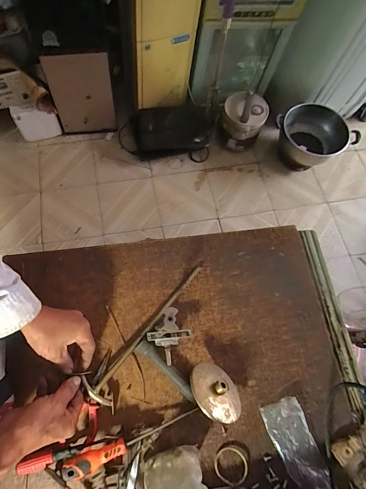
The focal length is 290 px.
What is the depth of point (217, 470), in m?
0.45
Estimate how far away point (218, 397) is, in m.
0.44
